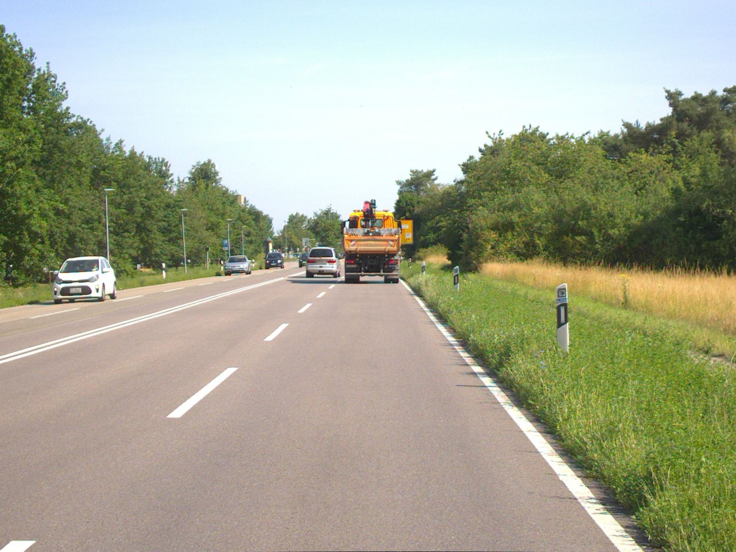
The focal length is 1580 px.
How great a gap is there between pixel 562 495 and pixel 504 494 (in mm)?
377

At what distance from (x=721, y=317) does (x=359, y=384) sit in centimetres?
1288

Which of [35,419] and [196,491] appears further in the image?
[35,419]

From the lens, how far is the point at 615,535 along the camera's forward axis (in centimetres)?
863

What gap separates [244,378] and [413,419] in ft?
16.4

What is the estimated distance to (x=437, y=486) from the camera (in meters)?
10.4

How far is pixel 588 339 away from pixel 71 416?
269 inches

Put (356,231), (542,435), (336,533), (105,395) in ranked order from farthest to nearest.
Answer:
(356,231)
(105,395)
(542,435)
(336,533)

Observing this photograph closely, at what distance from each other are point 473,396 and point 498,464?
5.40 metres

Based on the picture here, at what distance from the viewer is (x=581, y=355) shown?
16942 millimetres

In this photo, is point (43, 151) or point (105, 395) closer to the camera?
point (105, 395)

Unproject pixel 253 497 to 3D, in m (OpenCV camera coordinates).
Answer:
(-0.71, 1.36, 9.78)

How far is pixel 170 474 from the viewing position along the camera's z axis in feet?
36.1

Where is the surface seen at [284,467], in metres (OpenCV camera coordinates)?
(-0.59, 1.34, 11.15)

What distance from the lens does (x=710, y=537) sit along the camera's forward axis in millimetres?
7764

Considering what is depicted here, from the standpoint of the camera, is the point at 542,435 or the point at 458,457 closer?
the point at 458,457

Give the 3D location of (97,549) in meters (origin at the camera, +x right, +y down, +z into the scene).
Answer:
(-1.38, 1.39, 8.07)

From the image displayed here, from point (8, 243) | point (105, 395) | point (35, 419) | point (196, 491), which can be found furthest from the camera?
point (8, 243)

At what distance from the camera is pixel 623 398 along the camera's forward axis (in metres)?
13.6

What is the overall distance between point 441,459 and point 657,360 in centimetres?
575

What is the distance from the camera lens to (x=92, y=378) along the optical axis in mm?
18593

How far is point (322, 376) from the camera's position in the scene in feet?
62.7

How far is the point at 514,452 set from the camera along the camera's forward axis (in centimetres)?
1199
